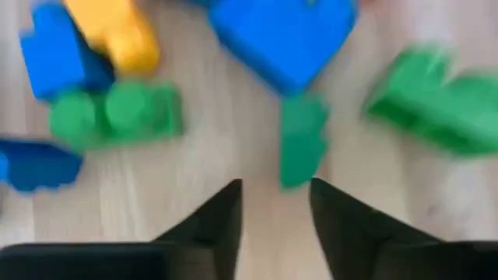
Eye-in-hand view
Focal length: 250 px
Q1. If a robot asked for the item further left, in the camera's view, chose wrongly, which did it take, the small green block @ (132, 115) or the large blue block @ (39, 166)?
A1. the small green block

Q2. Pulling a string tight with the small green block @ (132, 115) as the anchor and the large blue block @ (39, 166) as the far end, which way does it stretch in the image, left or right?
A2. left

Q3. If the image is covered over from the bottom upward, is the small green block @ (132, 115) hidden before the large blue block @ (39, 166)?
A3. no

